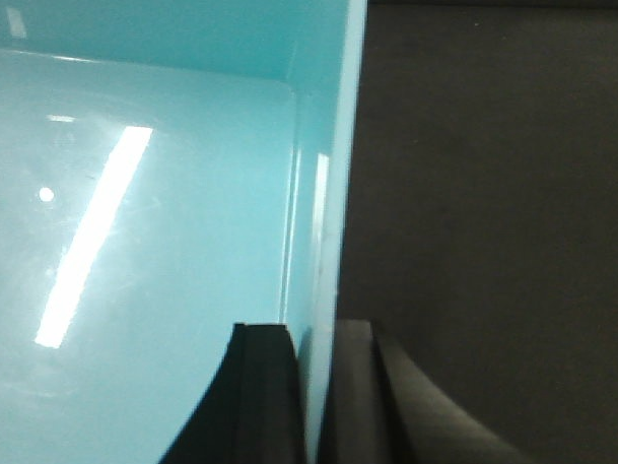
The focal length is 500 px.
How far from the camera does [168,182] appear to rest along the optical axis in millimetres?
210

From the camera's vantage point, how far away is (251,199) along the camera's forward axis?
21.4 cm

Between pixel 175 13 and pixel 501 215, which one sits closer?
pixel 175 13

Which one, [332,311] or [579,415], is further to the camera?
[579,415]

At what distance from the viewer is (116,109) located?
0.708ft

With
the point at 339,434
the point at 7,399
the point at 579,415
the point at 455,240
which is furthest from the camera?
the point at 455,240

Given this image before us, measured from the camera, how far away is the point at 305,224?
0.591 feet

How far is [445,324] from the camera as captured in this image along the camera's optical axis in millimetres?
492

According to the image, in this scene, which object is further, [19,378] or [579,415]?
[579,415]

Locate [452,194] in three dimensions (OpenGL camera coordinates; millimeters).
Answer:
(166, 44, -585)

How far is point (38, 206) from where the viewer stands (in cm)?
20.8

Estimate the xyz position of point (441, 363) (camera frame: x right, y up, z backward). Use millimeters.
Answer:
(122, -122, -468)

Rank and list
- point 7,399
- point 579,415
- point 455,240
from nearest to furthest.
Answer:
point 7,399, point 579,415, point 455,240

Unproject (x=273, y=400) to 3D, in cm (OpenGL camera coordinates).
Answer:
(-0.6, -2.8, -8.4)

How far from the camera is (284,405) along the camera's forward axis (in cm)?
8.2

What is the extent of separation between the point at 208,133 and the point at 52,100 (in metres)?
0.070

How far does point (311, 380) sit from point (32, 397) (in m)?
0.148

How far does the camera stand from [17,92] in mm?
217

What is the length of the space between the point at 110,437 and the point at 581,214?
1.762 feet

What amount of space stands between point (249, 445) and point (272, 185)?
0.494ft

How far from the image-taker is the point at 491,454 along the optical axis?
6.9 centimetres

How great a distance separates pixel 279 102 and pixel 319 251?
5.05 inches

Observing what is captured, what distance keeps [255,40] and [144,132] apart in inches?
2.40
